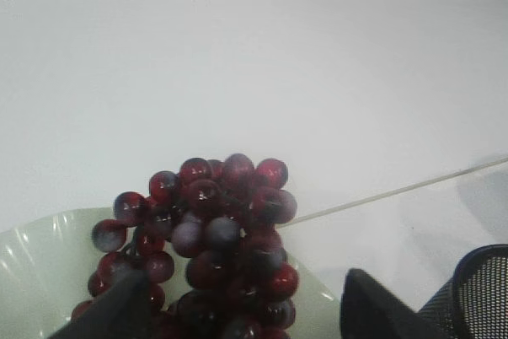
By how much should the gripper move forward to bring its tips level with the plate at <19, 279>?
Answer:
approximately 0.083 metres
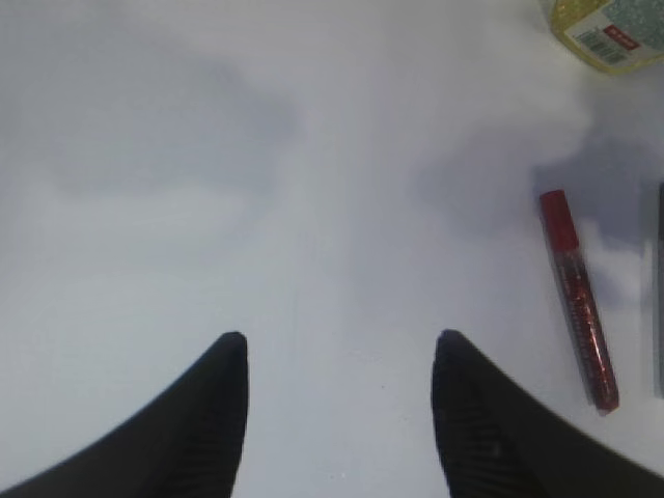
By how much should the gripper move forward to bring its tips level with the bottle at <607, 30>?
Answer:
approximately 0.175 metres
